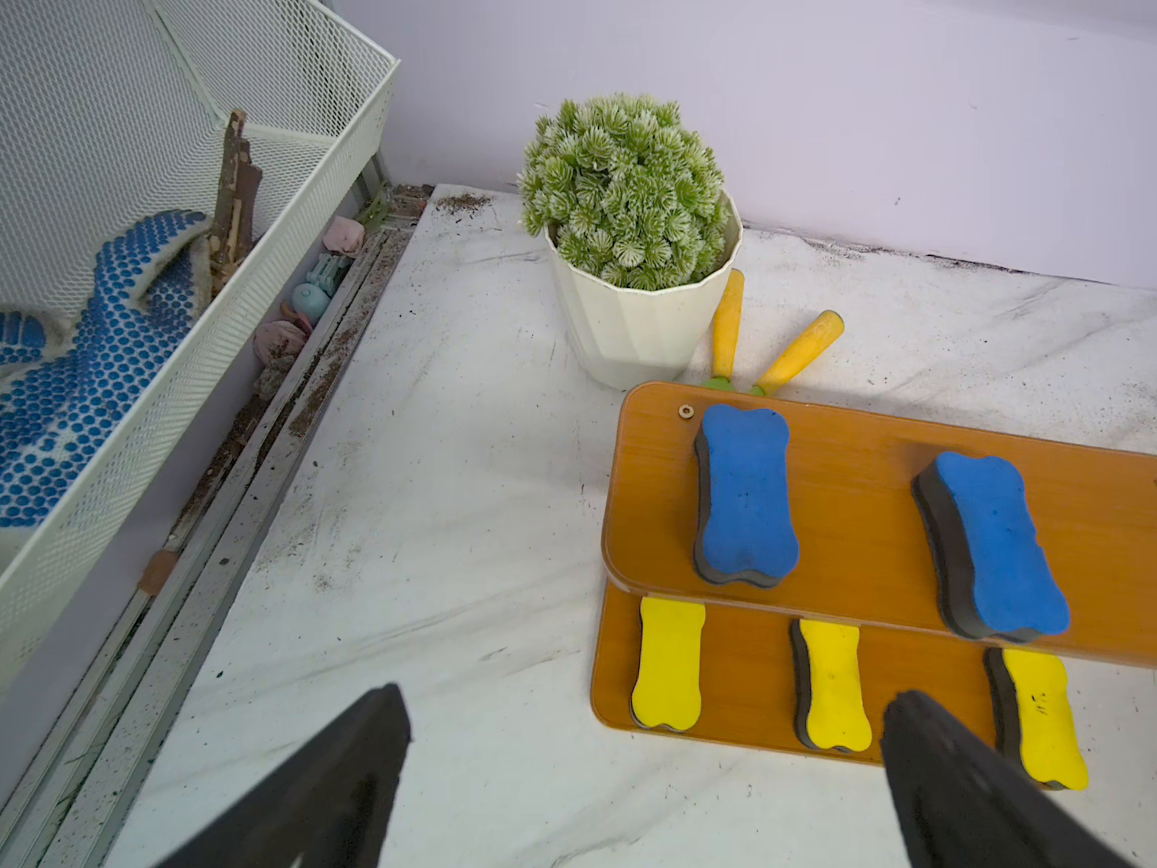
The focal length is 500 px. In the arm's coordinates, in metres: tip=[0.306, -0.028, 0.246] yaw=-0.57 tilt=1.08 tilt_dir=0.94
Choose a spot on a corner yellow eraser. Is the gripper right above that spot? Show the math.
Corner yellow eraser: at (1039, 742)
Going straight down, the gripper lands at: (611, 775)
Offset right in the image ≈ 0.245 m
Offset up in the image ≈ 0.014 m
Image right, in the arm's axes = (cos(yaw), sin(yaw)) = (cos(-0.57), sin(-0.57)) = (0.842, -0.540)
Image up, in the arm's axes = (-sin(yaw), cos(yaw)) = (0.540, 0.842)
Move = offset right × image right + offset up × image up = 0.245 × (0.842, -0.540) + 0.014 × (0.540, 0.842) = (0.214, -0.121) m
Goal = tip + move = (0.306, -0.028) + (0.214, -0.121) = (0.520, -0.149) m
Distance to move = √(0.214² + (-0.121)²) = 0.246 m
Lined up (within 0.02 m)? 0.246 ≥ 0.02, so no
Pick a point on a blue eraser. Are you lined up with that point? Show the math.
Blue eraser: at (744, 548)
Going straight down, the gripper lands at: (611, 775)
Offset right in the image ≈ 0.042 m
Offset up in the image ≈ 0.061 m
Image right, in the arm's axes = (cos(yaw), sin(yaw)) = (cos(-0.57), sin(-0.57)) = (0.842, -0.540)
Image up, in the arm's axes = (-sin(yaw), cos(yaw)) = (0.540, 0.842)
Move = offset right × image right + offset up × image up = 0.042 × (0.842, -0.540) + 0.061 × (0.540, 0.842) = (0.068, 0.029) m
Goal = tip + move = (0.306, -0.028) + (0.068, 0.029) = (0.374, 0.001) m
Distance to move = √(0.068² + 0.029²) = 0.074 m
Lined up (within 0.02 m)? 0.074 ≥ 0.02, so no
